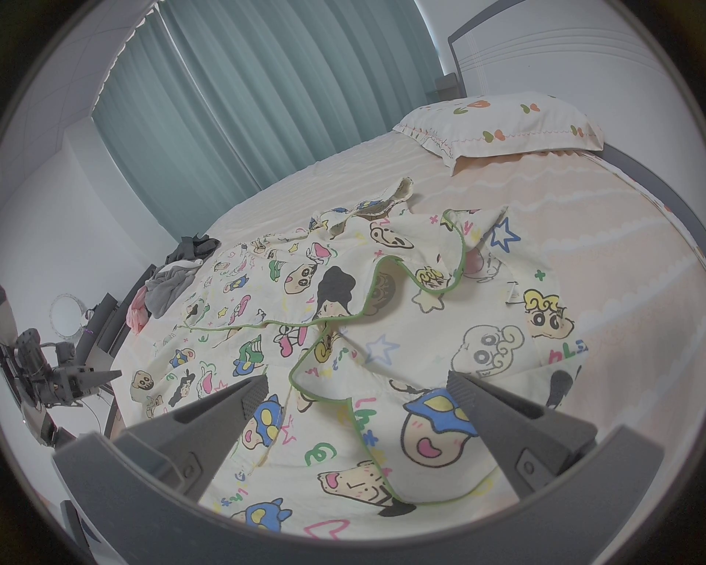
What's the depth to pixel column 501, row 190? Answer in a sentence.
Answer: Pixel column 501, row 190 has a depth from the camera of 20.0 cm.
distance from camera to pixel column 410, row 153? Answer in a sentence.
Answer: The camera depth at pixel column 410, row 153 is 43.1 cm.
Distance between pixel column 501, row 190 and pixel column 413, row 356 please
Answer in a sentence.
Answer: Taking depth into account, pixel column 501, row 190 and pixel column 413, row 356 are 25.0 cm apart.
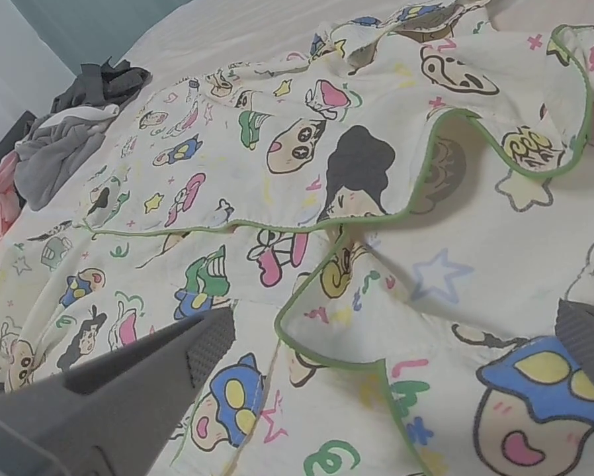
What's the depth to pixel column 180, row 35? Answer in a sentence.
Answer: Pixel column 180, row 35 has a depth from the camera of 79.7 cm.
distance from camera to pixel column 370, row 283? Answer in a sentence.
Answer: The camera depth at pixel column 370, row 283 is 13.4 cm.
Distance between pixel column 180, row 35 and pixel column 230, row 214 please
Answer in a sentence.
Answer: Taking depth into account, pixel column 180, row 35 and pixel column 230, row 214 are 80.0 cm apart.
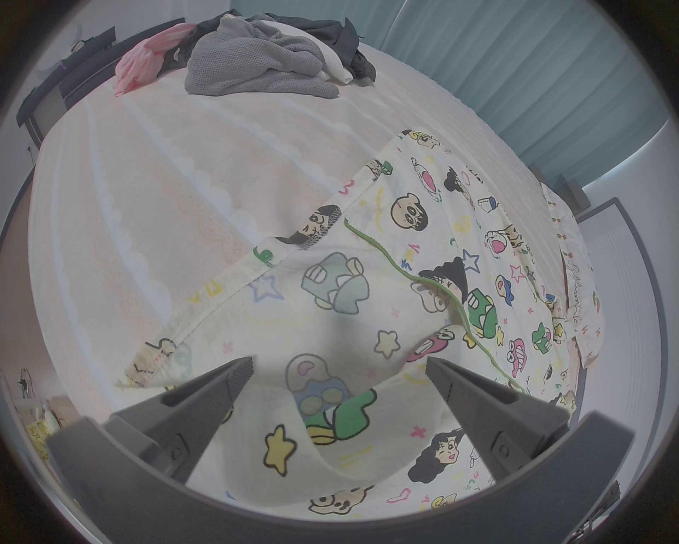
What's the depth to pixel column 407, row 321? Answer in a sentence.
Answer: Pixel column 407, row 321 has a depth from the camera of 13.1 cm.
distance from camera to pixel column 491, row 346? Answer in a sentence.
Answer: The camera depth at pixel column 491, row 346 is 13.1 cm.
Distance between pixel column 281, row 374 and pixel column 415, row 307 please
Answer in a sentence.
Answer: Taking depth into account, pixel column 281, row 374 and pixel column 415, row 307 are 10.7 cm apart.
